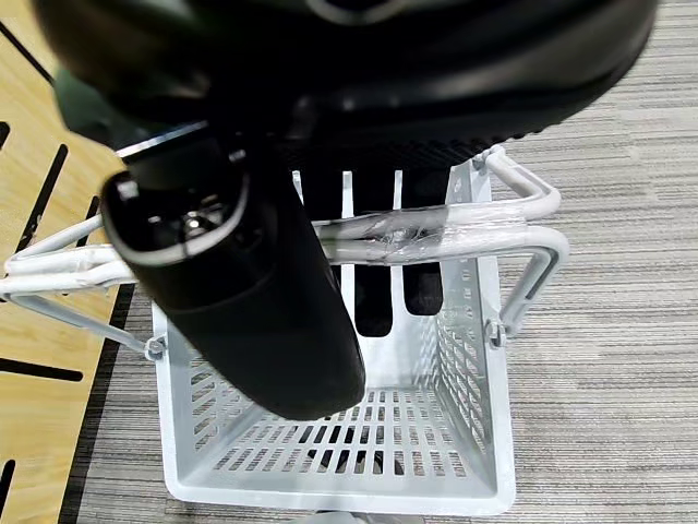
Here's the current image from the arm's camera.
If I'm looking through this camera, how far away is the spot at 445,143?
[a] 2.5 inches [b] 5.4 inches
a
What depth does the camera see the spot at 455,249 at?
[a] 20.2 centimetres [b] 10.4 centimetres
b
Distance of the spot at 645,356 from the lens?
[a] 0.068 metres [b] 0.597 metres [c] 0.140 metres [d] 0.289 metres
b
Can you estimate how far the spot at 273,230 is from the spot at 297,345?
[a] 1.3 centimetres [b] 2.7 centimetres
b
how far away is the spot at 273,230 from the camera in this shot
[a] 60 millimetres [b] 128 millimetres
a
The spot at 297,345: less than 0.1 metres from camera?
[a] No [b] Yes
b
